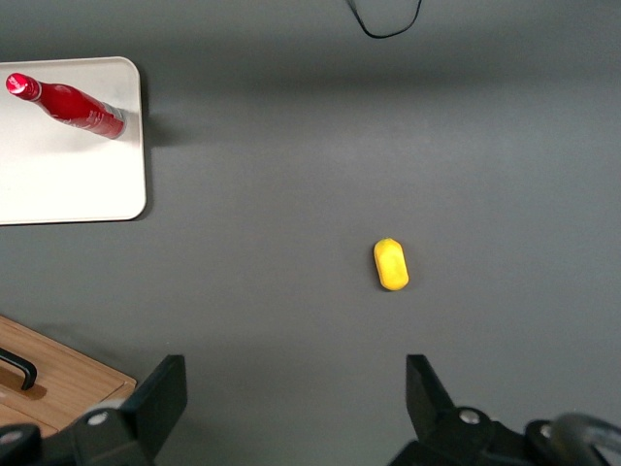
Query: The yellow lemon at column 391, row 264 stays put; if you carried the cream-pink tray at column 58, row 175 there, would you move it right or left across the image?
Result: Right
Query: In terms of the image's left and right, which way does the coke bottle at column 68, row 102 go to reach the yellow lemon at column 391, row 264?
Result: Right
Query: The yellow lemon at column 391, row 264 remains still. In the picture, must the coke bottle at column 68, row 102 travel down or up to get to it?
Result: Down
Query: Is a finger opening of 3 centimeters too small for the yellow lemon at column 391, row 264? Yes or no?
Result: Yes
Query: Answer down or up: on screen, which way is the yellow lemon at column 391, row 264 from the cream-pink tray at column 58, row 175?
Result: Down
